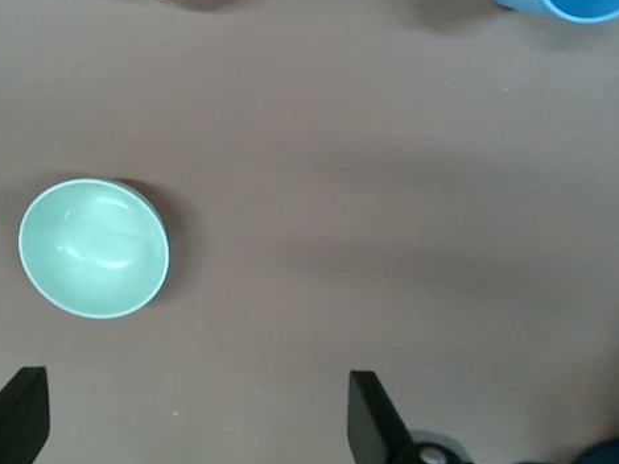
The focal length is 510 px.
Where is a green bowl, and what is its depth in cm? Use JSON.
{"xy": [94, 247], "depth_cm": 50.3}
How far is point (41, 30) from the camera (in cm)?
44.8
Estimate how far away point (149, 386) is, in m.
0.56
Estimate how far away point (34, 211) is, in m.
0.45
